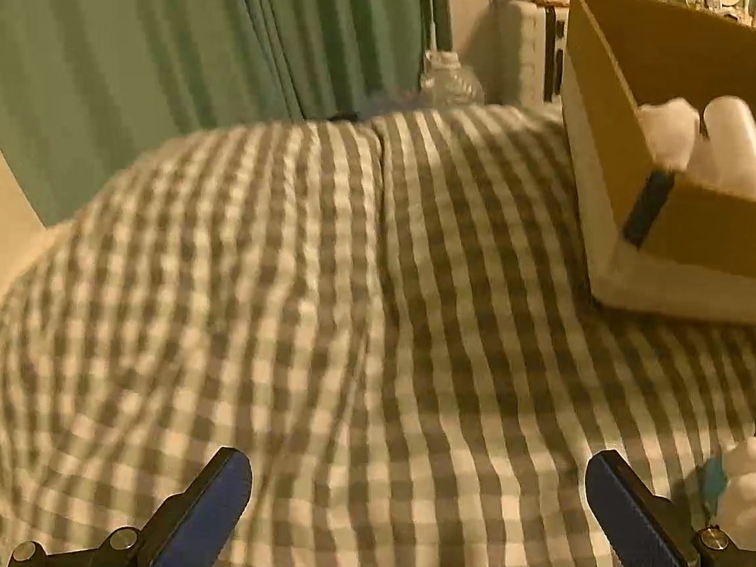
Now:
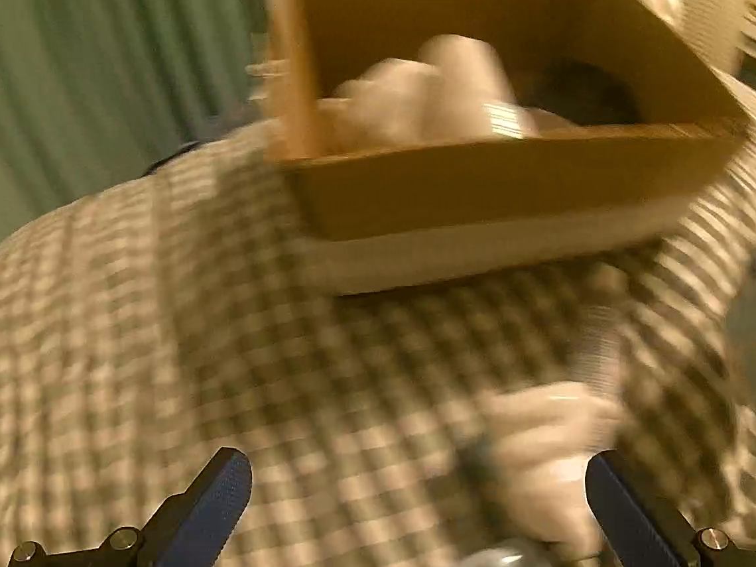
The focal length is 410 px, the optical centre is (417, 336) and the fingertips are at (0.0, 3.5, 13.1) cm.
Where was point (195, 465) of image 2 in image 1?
[404, 437]
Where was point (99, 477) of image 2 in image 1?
[281, 421]
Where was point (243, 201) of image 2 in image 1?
[491, 179]
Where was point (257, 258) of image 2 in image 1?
[507, 241]
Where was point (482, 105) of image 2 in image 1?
out of view
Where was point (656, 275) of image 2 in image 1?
out of view
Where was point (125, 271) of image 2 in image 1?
[346, 208]
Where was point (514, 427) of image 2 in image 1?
[752, 469]
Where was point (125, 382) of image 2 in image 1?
[334, 323]
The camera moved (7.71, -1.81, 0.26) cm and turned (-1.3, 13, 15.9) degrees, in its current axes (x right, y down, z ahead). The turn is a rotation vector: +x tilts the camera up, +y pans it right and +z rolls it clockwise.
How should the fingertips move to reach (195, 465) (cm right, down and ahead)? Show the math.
Match in image 1: (404, 437)
Lens distortion: too large to triangulate
Estimated depth ≈ 17.6 cm
Right of the camera ≈ -11.1 cm
Down from the camera ≈ 6.5 cm
Offset = (right, down, depth) - fingertips = (-11.1, 6.5, 17.6) - (0.0, 3.5, 13.1) = (-11.1, 3.0, 4.5) cm
Between the fingers? no
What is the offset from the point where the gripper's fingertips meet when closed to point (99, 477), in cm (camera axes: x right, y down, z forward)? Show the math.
Match in image 1: (281, 421)
Lens distortion: too large to triangulate
Estimated depth ≈ 15.4 cm
Right of the camera ≈ -16.4 cm
Down from the camera ≈ 7.3 cm
Offset = (right, down, depth) - fingertips = (-16.4, 7.3, 15.4) - (0.0, 3.5, 13.1) = (-16.4, 3.8, 2.3) cm
Between the fingers? no
